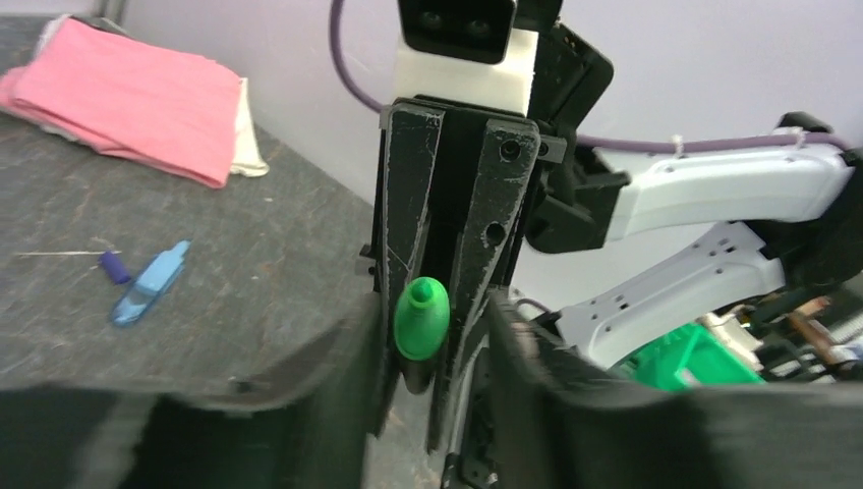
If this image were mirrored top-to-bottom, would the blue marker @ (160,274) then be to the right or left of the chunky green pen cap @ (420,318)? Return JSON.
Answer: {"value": "left"}
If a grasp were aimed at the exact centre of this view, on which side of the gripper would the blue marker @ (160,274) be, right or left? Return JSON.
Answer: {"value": "left"}
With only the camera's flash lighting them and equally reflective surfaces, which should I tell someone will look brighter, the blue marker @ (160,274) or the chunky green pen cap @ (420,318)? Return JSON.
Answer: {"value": "the chunky green pen cap"}
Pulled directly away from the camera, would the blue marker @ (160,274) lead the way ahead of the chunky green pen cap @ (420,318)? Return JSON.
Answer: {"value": "yes"}
